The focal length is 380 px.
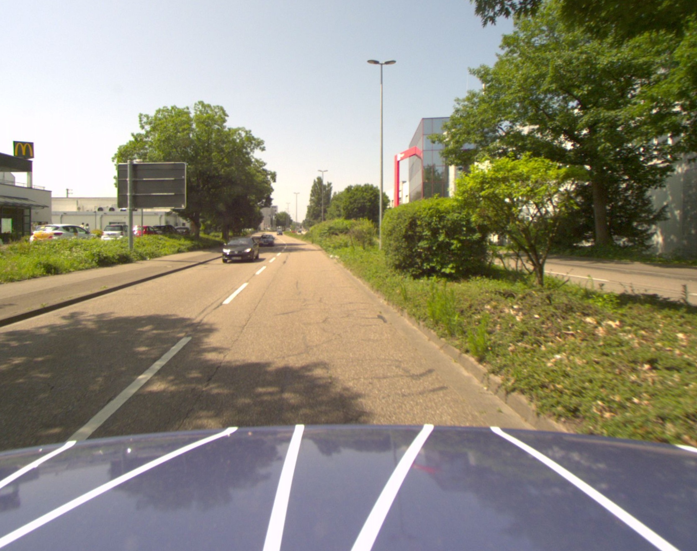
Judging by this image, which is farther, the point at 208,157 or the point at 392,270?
the point at 208,157

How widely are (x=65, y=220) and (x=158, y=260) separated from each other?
51.5m

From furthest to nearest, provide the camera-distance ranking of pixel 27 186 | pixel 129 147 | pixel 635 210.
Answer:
pixel 27 186
pixel 129 147
pixel 635 210

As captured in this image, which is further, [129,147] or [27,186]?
[27,186]

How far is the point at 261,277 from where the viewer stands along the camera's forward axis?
1378cm

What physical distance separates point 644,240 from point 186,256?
88.7 feet

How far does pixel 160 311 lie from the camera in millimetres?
8094

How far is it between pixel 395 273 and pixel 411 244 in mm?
871

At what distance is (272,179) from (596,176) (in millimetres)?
33664

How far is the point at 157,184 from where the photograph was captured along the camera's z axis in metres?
17.8

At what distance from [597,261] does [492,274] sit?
575 inches

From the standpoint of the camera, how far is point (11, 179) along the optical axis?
30691mm

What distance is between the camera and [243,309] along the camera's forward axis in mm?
8363

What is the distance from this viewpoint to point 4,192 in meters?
29.1

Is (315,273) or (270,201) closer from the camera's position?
(315,273)

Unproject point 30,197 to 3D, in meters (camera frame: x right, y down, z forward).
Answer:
(-30.57, -7.30, 32.22)

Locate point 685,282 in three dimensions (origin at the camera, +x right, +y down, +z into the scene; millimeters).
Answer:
(11515, 121, 15070)

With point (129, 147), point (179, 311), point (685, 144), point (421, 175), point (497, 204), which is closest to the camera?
point (497, 204)

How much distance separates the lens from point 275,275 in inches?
576

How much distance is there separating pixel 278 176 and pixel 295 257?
2680cm

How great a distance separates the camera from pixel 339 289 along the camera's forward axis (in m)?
10.8

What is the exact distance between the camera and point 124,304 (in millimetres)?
8829

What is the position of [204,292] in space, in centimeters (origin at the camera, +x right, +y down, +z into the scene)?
(-424, 48, 1067)
